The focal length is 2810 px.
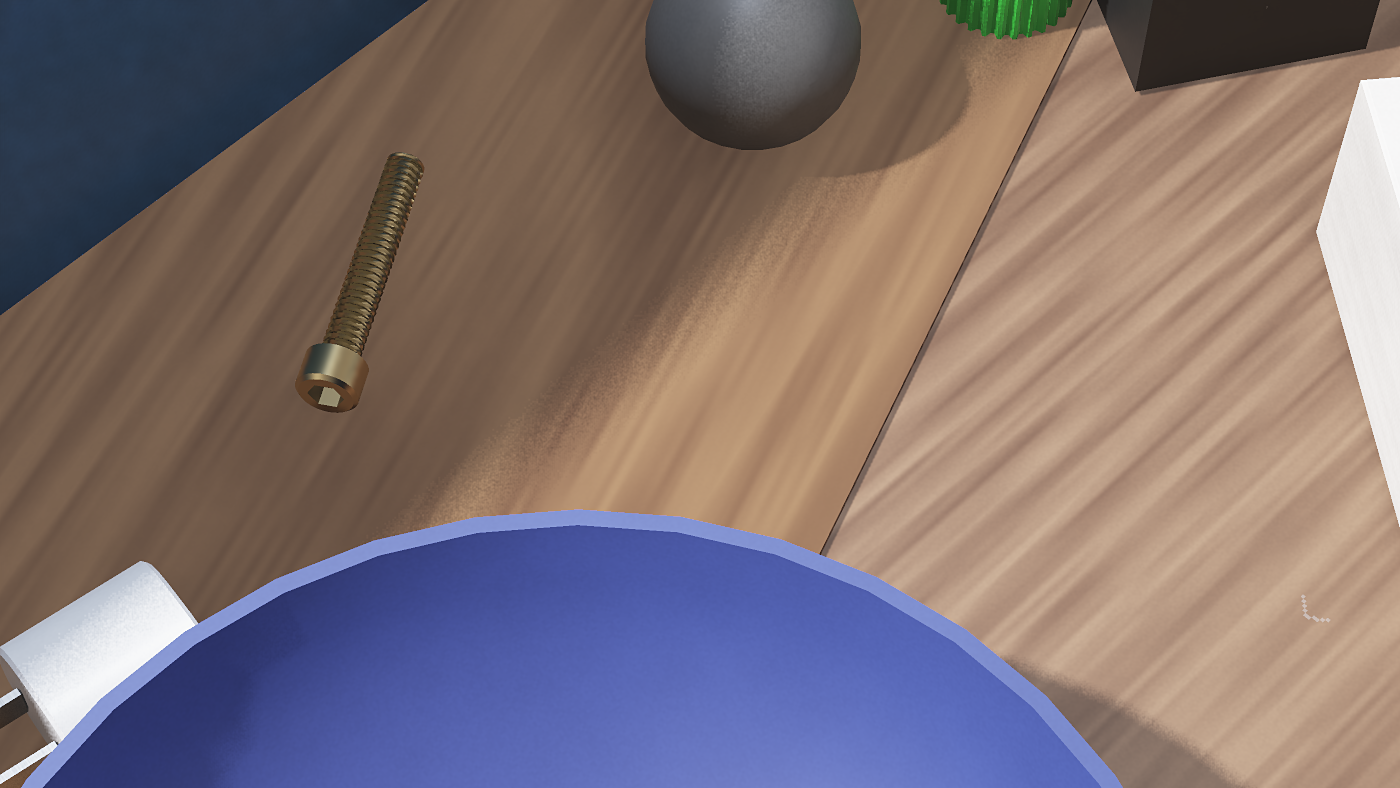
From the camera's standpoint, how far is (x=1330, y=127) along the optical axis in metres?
0.572

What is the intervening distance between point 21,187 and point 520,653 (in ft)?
0.457

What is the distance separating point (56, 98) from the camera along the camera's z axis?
51.9cm

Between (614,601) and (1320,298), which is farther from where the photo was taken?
(1320,298)

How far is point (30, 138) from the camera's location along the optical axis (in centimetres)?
52.0

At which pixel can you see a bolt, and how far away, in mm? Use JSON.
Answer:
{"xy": [361, 293], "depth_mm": 536}

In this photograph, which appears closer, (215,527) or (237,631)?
(237,631)

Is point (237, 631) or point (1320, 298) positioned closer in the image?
point (237, 631)

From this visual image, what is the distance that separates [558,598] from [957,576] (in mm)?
85

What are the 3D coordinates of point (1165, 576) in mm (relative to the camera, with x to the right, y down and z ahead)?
(85, 33, 513)

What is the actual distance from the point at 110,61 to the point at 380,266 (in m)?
0.064

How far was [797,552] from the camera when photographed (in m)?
0.455

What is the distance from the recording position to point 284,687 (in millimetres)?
459

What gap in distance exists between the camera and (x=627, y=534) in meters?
0.458

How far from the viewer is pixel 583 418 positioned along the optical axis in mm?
531

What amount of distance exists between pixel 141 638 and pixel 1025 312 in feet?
0.598

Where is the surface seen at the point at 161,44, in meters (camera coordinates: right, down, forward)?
(-0.102, -0.066, 0.532)

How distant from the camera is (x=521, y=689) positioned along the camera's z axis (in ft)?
1.546
